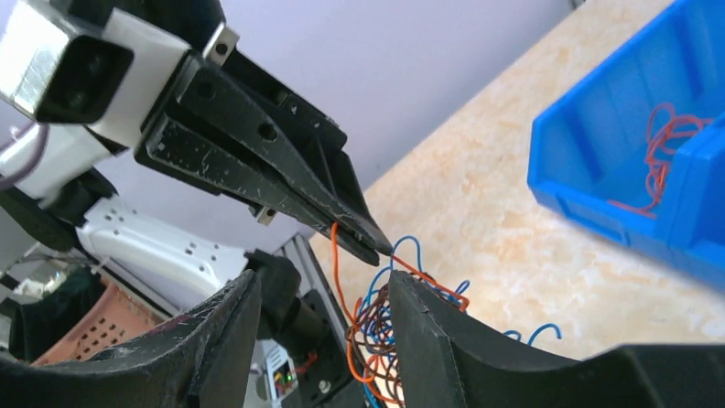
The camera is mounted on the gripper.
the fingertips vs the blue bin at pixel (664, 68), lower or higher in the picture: lower
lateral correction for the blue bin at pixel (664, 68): right
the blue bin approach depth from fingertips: 291 millimeters
